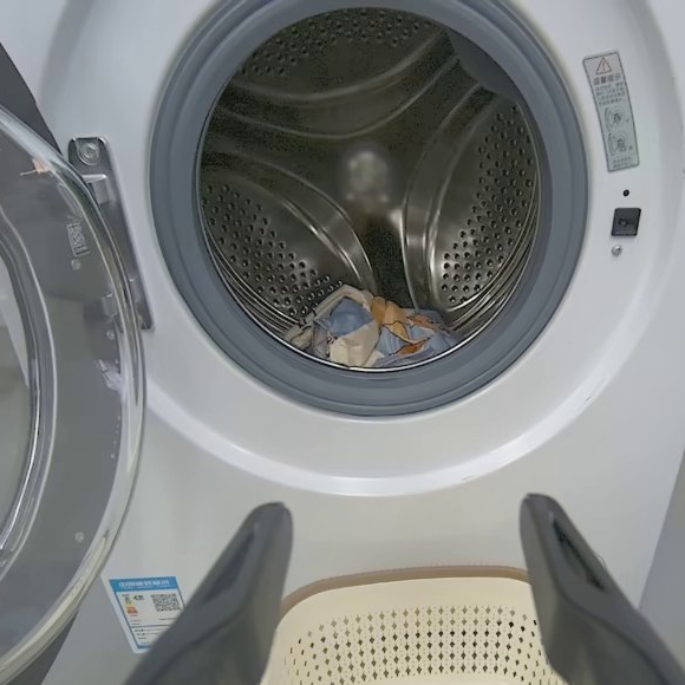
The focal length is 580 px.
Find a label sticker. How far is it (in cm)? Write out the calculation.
Position in the image: (604, 66)
Endpoints: (600, 55), (627, 168)
Size in pixels = √((627 − 600)² + (168 − 55)²) = 116 px
True size ≈ 7.7 cm
Depth = focal length × true size / size in pixels = 580 × 7.7 / 116 = 38.5 cm
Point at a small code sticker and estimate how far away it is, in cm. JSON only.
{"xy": [147, 598], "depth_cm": 55.7}
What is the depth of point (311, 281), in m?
0.770
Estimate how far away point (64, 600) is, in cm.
24.9
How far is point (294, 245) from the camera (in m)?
0.747
